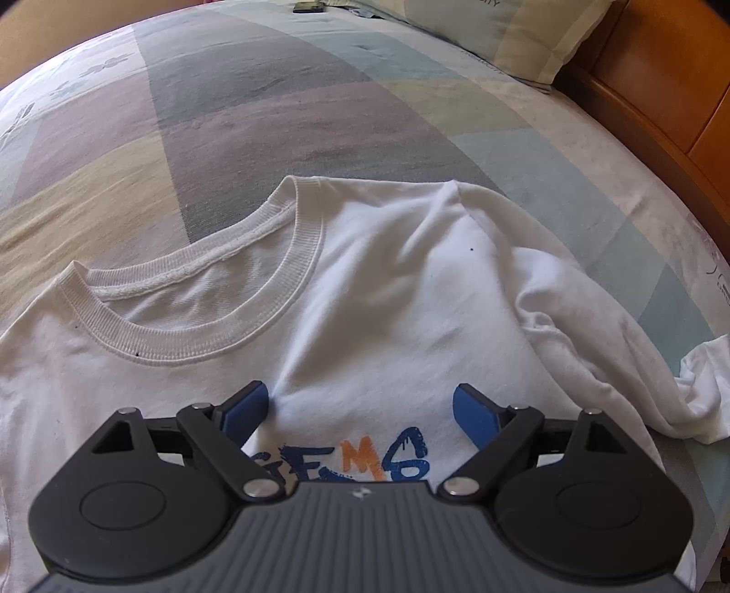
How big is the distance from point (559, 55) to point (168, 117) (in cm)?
63.0

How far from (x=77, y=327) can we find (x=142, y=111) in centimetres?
25.8

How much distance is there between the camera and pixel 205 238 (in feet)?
0.611

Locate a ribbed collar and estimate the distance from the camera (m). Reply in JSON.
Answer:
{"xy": [205, 346], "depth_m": 0.156}

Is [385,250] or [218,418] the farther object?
[385,250]

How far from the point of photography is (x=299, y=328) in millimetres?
166

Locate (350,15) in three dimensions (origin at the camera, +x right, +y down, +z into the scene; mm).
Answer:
(-26, -695, 586)

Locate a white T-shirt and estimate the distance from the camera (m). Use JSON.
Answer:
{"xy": [365, 310], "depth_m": 0.175}

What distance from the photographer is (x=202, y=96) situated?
0.279m

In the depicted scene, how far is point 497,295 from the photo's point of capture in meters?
0.181

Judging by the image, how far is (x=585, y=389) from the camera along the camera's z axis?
14.6 centimetres

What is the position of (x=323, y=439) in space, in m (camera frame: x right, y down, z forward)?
(-0.016, 0.057, 0.140)

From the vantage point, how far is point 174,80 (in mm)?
302

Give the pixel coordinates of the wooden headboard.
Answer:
(661, 91)

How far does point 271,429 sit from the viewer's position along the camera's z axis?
138 mm

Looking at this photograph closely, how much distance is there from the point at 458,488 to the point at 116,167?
1.021 feet

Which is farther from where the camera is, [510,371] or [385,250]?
[385,250]

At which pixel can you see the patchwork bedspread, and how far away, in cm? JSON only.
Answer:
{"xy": [273, 136], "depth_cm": 24.7}

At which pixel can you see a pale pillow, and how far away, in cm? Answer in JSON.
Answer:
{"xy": [502, 32], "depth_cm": 41.8}

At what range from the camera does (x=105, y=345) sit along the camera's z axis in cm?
14.5

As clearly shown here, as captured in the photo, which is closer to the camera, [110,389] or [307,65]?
[110,389]

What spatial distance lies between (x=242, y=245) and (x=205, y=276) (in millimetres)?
28
